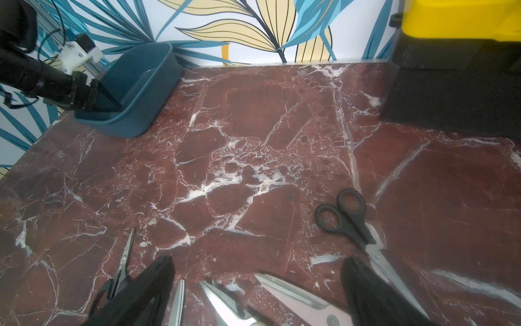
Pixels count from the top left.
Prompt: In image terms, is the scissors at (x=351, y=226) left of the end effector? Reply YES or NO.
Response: NO.

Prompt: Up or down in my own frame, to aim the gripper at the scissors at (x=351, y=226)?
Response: Down.

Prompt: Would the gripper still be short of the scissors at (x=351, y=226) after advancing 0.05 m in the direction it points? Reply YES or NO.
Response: YES.

